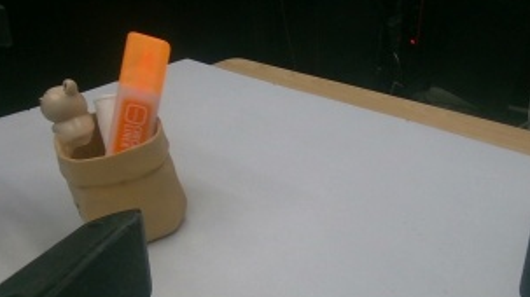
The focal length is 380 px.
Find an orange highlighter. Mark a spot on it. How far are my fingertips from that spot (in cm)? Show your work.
Where the fingertips would meet: pixel (322, 219), depth: about 11.2 cm
Orange highlighter: pixel (146, 49), depth: about 24.6 cm
Ahead = object depth - fingertip depth = 24.6 - 11.2 = 13.4 cm
Right of the fingertips: about -10.4 cm
Down from the fingertips: about -10.2 cm
Total distance = sqrt(ahead^2 + right^2 + down^2) = sqrt(13.4^2 + (-10.4)^2 + (-10.2)^2) = 19.8 cm
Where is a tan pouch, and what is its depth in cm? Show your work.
Position in the image: (121, 182)
Opposite edges: (74, 200), (173, 167)
Size in pixels = sqrt((173 - 74)^2 + (200 - 167)^2) = 104 px
Real size: about 6.5 cm
Distance = focal length * real size / size in pixels = 380 * 6.5 / 104 = 23.8 cm
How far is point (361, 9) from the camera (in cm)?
145.9
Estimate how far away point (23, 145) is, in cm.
40.1
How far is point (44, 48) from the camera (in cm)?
94.5
